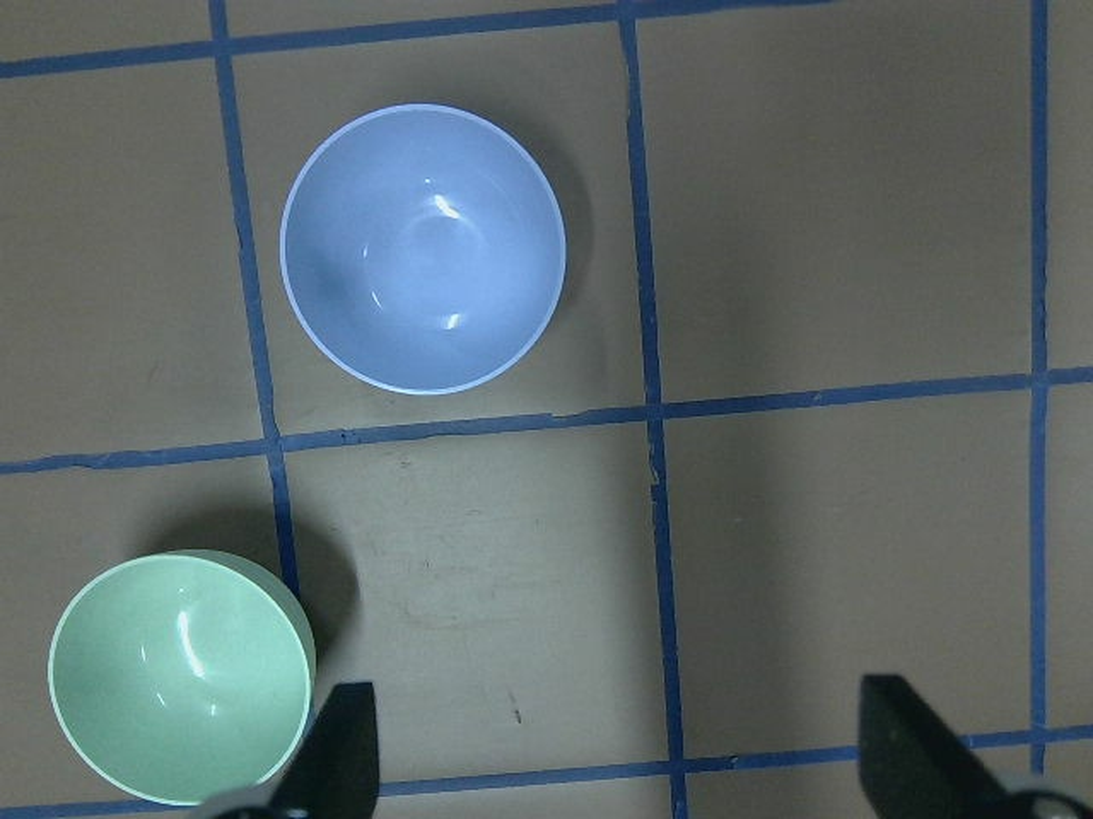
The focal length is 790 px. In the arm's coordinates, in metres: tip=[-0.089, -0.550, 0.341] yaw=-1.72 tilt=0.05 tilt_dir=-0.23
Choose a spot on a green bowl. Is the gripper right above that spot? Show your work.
Green bowl: at (183, 649)
Going straight down, the gripper lands at: (573, 466)
Offset right in the picture ≈ -0.253 m
Offset up in the picture ≈ -0.112 m
Picture right, in the arm's axes = (cos(yaw), sin(yaw)) = (cos(-1.72), sin(-1.72)) = (-0.149, -0.989)
Picture up, in the arm's axes = (-sin(yaw), cos(yaw)) = (0.989, -0.149)
Move = offset right × picture right + offset up × picture up = -0.253 × (-0.149, -0.989) + (-0.112) × (0.989, -0.149) = (-0.073, 0.267) m
Target = tip + move = (-0.089, -0.550) + (-0.073, 0.267) = (-0.162, -0.283) m
Length of the move = √((-0.073)² + 0.267²) = 0.277 m
Lined up (within 0.02 m)? 0.277 ≥ 0.02, so no
